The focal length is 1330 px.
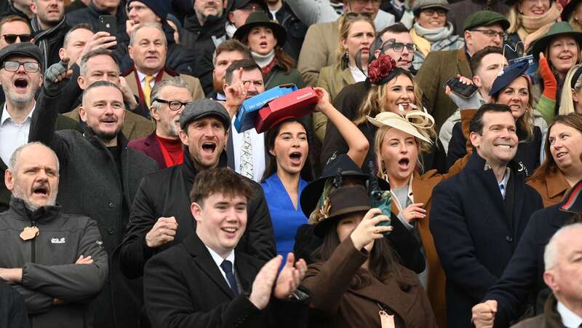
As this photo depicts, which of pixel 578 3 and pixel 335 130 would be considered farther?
pixel 578 3

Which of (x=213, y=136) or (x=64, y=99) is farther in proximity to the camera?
(x=64, y=99)

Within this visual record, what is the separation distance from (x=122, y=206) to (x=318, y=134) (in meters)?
2.57

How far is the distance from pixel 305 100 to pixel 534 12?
424 centimetres

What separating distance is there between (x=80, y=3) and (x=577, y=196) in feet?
26.3

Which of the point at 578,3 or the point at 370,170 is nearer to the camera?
the point at 370,170

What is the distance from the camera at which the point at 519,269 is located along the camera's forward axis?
817 cm

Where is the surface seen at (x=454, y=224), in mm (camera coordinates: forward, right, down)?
(9320, 1149, 427)

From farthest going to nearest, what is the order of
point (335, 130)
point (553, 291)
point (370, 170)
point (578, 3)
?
point (578, 3) > point (335, 130) > point (370, 170) > point (553, 291)

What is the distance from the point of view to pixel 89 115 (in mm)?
10016

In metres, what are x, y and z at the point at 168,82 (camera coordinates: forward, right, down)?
(10.79, -1.00, -0.67)

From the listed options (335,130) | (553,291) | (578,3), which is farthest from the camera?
(578,3)

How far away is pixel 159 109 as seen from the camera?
34.7ft

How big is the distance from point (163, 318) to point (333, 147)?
333 centimetres

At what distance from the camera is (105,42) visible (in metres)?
10.6

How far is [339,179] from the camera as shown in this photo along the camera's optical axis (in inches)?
353

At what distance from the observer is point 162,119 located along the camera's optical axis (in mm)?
10500

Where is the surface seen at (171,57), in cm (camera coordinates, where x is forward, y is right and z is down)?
(1349, -122, -109)

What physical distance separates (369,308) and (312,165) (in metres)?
2.99

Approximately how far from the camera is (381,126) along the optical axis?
1031 cm

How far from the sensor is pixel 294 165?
10.1 m

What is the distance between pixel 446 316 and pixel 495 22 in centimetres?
406

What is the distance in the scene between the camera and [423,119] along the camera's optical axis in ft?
34.9
